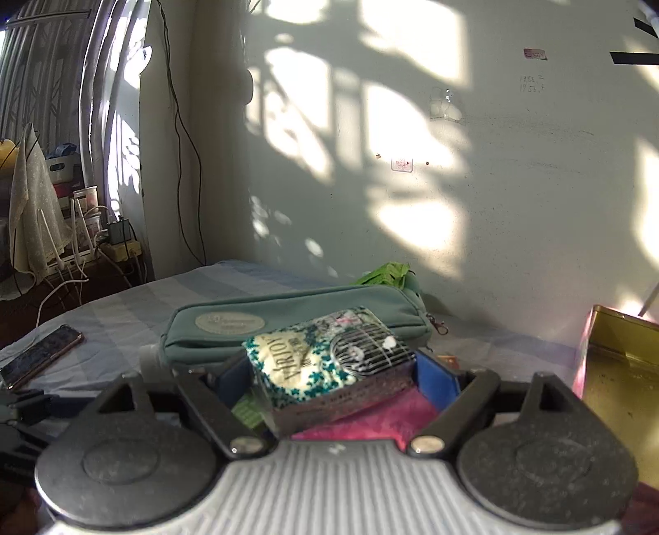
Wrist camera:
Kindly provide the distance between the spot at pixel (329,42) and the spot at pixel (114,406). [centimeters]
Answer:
Straight line: 54.2 centimeters.
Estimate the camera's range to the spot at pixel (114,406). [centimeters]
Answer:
6.3 centimeters.
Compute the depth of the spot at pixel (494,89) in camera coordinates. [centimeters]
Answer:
I'd say 29.5 centimeters.
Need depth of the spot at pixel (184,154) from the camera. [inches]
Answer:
Roughly 25.7 inches.
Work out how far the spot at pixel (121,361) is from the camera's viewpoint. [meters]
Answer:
The depth is 0.294 meters.
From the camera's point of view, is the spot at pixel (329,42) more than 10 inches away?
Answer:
yes
